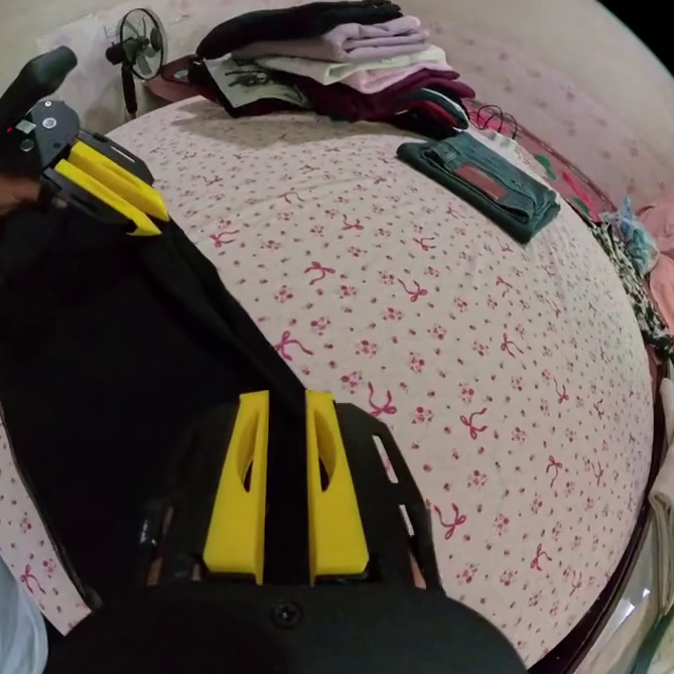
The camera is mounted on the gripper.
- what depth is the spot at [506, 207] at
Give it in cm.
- 39.9 cm.
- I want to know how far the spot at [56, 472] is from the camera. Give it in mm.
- 131 mm.
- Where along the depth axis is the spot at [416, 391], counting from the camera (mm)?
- 235 mm.
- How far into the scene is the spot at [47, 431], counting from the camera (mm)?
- 143 mm.
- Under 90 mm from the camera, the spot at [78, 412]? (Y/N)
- N.
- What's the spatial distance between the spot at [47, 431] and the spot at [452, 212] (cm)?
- 54.8 cm.
